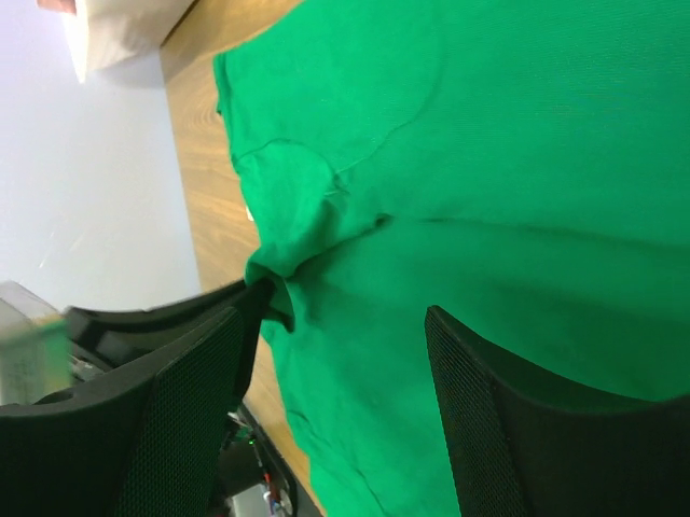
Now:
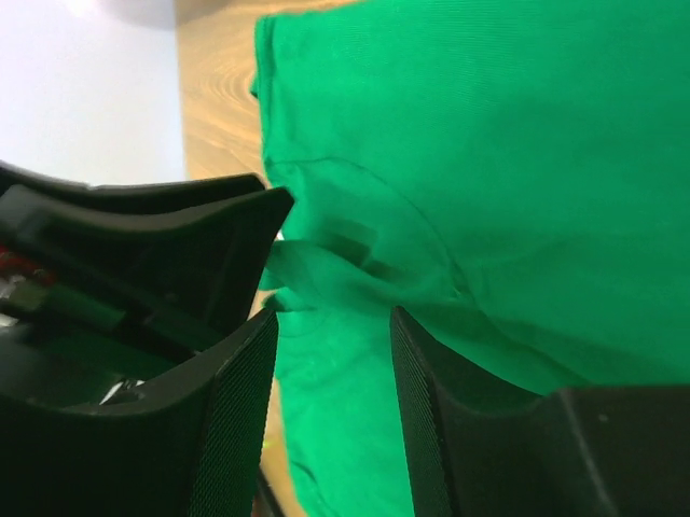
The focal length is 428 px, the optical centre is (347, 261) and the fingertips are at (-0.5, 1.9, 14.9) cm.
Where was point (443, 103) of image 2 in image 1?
[321, 78]
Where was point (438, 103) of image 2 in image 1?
[318, 79]
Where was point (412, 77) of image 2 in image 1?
[303, 67]
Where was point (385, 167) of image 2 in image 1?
[300, 134]
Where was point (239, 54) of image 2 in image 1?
[210, 89]
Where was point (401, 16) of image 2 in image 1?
[289, 30]
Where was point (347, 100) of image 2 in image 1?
[274, 97]
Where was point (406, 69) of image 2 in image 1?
[300, 63]
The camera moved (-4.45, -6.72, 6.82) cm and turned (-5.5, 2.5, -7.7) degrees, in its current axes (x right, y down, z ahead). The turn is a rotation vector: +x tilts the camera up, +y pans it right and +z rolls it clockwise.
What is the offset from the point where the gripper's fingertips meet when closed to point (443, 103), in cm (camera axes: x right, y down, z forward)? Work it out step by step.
Match in image 1: (321, 78)
Lens distortion: small
With the camera's turn undone = (321, 78) rotated by (5.5, -2.5, 7.7) degrees = (329, 23)
Shift in x = 329 - 443 = -114 px
Pixels from centre = 329 - 347 = -18 px
Depth = (focal length * move right - pixels from centre * move ahead) / shift = (428 * (-4.45) - (-18) * 6.82) / (-114) = (-1904.6 - (-122.76)) / (-114) = -1781.84 / (-114) = 15.6 cm
Right of the camera = (x - centre x) * depth / focal length = (443 - 347) * 15.6 / 428 = 3.5 cm
Down from the camera = (y - centre y) * depth / focal length = (103 - 261) * 15.6 / 428 = -5.8 cm
Offset = (right, down, depth) - fingertips = (3.5, -5.8, 15.6) - (-0.5, 1.9, 14.9) = (4.0, -7.7, 0.7) cm
Between the fingers? no
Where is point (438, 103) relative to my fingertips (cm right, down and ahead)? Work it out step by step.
Match in image 1: (318, 79)
Lens distortion: small
With the camera's turn undone = (318, 79) rotated by (5.5, -2.5, 7.7) degrees = (326, 24)
Shift in x = 326 - 438 = -112 px
Pixels from centre = 326 - 347 = -21 px
Depth = (focal length * move right - pixels from centre * move ahead) / shift = (428 * (-4.45) - (-21) * 6.82) / (-112) = (-1904.6 - (-143.22)) / (-112) = -1761.38 / (-112) = 15.7 cm
Right of the camera = (x - centre x) * depth / focal length = (438 - 347) * 15.7 / 428 = 3.3 cm
Down from the camera = (y - centre y) * depth / focal length = (103 - 261) * 15.7 / 428 = -5.8 cm
Offset = (right, down, depth) - fingertips = (3.3, -5.8, 15.7) - (-0.5, 1.9, 14.9) = (3.8, -7.7, 0.8) cm
Between the fingers? no
